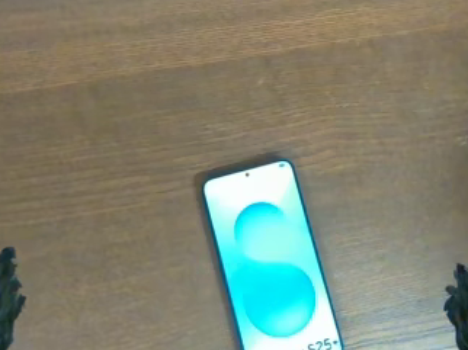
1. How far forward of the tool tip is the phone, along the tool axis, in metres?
0.217
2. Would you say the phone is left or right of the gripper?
right
